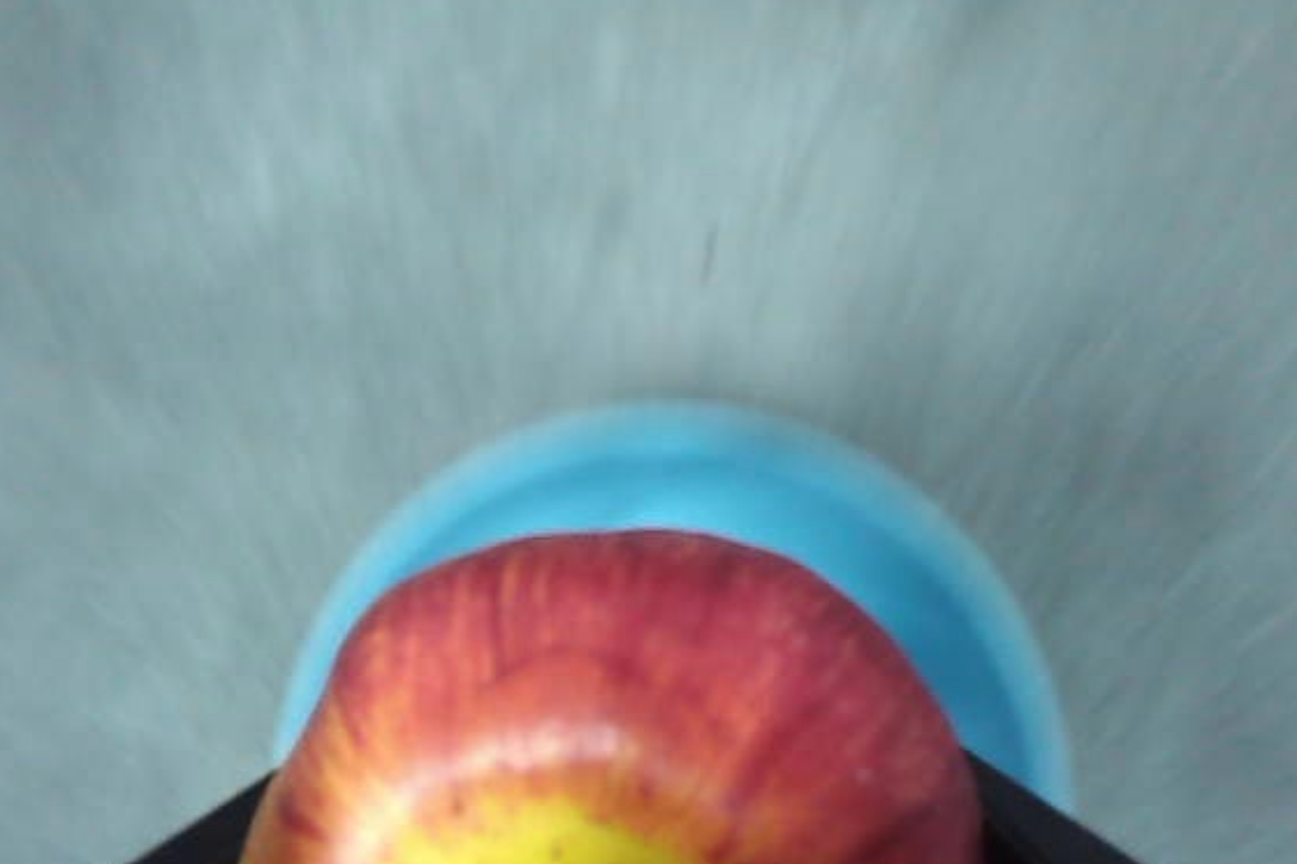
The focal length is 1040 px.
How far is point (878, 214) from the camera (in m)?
0.243
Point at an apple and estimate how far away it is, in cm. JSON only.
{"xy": [619, 811], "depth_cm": 7.9}
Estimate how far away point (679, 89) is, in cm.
24.9
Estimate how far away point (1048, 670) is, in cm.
22.3
